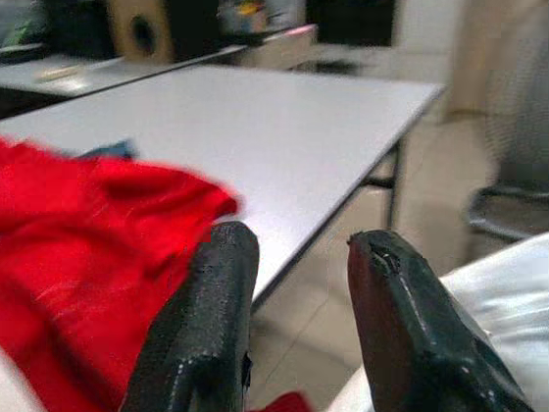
Looking through the camera, pixel (368, 173) is about 534mm away.
Looking through the camera, pixel (540, 106) is about 857mm away.
Looking through the camera, pixel (47, 165) is about 318mm away.
Looking through the camera, pixel (224, 279) is about 71mm away.
Looking through the camera, pixel (42, 304) is about 182mm away.
Looking through the camera, pixel (61, 232) is about 241mm away.
Straight-line distance, pixel (42, 304) to pixel (224, 279): 152mm.
